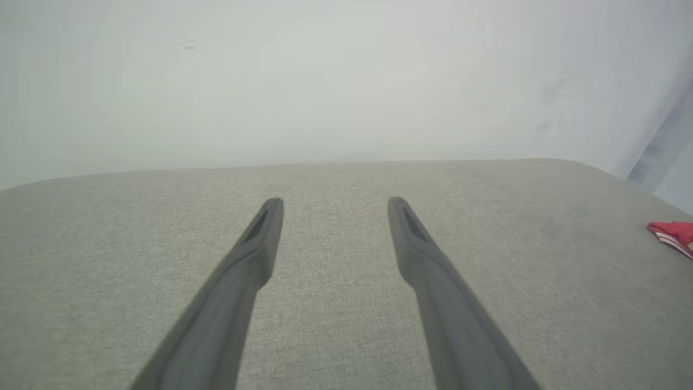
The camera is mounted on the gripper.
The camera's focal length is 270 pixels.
[request] Please determine whether the spot at pixel <89, 238> is closer to the camera than the spot at pixel <626, 339>.
[reply] no
[request] Please determine whether the spot at pixel <290, 16> is closer to the camera than the spot at pixel <112, 180>.
[reply] no
[request] Please determine whether the spot at pixel <557, 112> is closer to the camera than the spot at pixel <627, 288>.
[reply] no
[request] How much distance separates the camera from the spot at pixel <183, 97>? Answer in a sentence.
[reply] It's 50.7cm away.
[request] In the actual world, the spot at pixel <557, 112> is how far from the spot at pixel <112, 180>? Answer in a sentence.
[reply] They're about 98.8cm apart.
[request] The spot at pixel <626, 339> from the spot at pixel <89, 238>, distance? Tell me briefly.
[reply] Straight line: 50.5cm.
